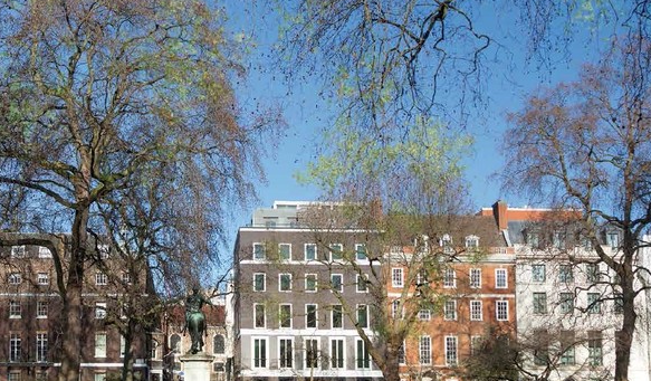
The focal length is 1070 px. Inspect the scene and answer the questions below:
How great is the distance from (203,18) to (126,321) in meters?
17.0

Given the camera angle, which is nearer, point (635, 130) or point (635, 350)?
point (635, 130)

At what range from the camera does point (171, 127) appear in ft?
102

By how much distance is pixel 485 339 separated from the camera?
60845 millimetres

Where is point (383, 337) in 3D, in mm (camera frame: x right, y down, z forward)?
(2682, 6879, 50899)

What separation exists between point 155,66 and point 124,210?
440 centimetres

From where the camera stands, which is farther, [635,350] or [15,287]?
[635,350]

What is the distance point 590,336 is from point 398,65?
1877 inches

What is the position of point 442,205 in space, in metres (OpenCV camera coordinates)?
(5.03, 0.61, 46.86)

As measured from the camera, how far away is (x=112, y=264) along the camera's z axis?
44.7 m

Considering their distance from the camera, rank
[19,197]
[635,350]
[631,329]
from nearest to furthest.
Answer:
[19,197] < [631,329] < [635,350]

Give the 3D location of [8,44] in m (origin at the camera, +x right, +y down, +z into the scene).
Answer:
(-8.60, -3.96, 28.40)

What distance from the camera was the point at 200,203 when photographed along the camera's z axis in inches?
1199

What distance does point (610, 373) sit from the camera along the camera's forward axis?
6195cm

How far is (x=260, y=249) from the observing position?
2842 inches

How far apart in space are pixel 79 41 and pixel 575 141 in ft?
62.3

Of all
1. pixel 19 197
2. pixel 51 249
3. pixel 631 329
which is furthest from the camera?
pixel 631 329

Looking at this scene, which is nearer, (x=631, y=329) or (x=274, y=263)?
(x=631, y=329)

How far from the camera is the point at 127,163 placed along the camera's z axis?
32.0 meters

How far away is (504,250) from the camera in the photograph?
75255 millimetres

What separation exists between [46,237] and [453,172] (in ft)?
63.3

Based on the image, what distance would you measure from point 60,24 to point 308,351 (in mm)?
42783

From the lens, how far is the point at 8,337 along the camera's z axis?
74337 millimetres
